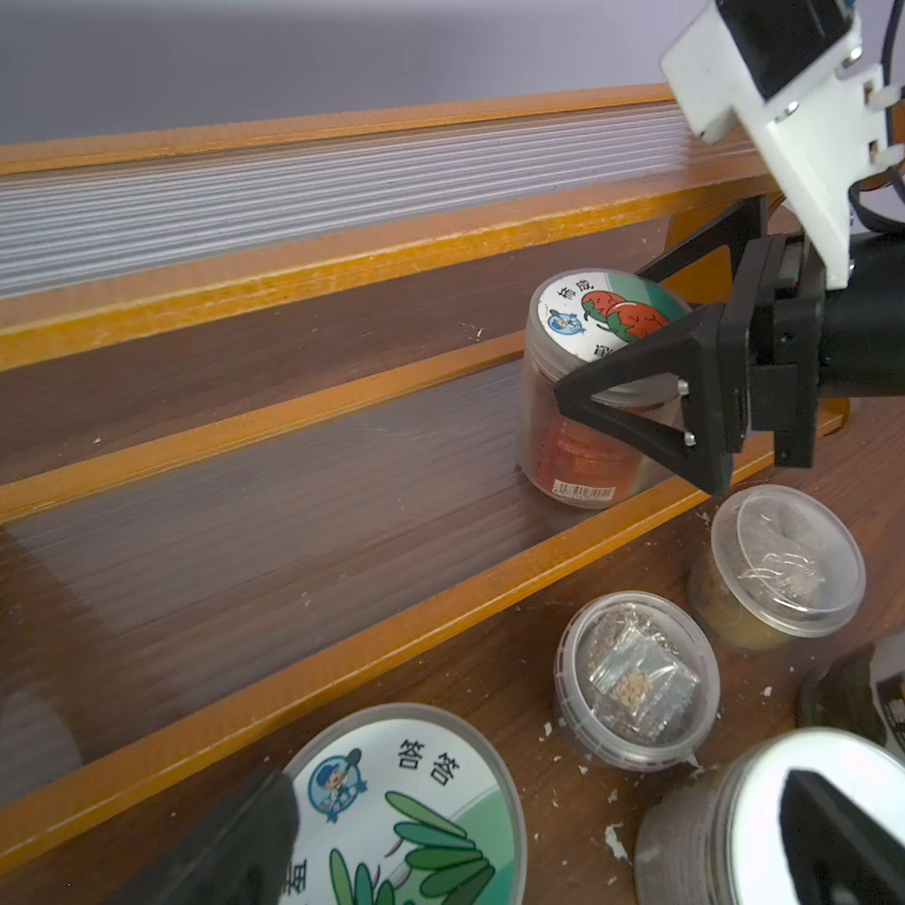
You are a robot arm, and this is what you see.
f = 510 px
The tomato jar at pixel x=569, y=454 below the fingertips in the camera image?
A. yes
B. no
B. no

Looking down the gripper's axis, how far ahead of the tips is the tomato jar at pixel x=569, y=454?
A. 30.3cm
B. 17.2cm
B. 17.2cm

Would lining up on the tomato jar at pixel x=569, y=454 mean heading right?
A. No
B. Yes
B. Yes

